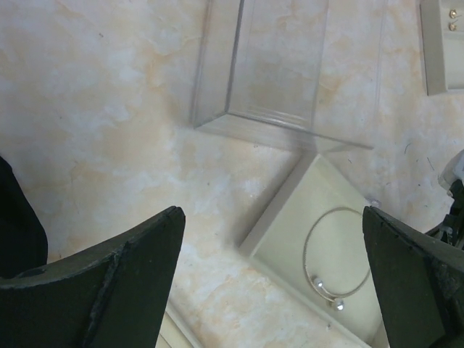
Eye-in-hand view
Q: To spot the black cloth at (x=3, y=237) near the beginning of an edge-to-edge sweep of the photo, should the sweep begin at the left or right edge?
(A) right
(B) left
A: (B)
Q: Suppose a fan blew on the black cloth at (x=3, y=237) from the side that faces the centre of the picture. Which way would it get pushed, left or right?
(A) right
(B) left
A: (B)
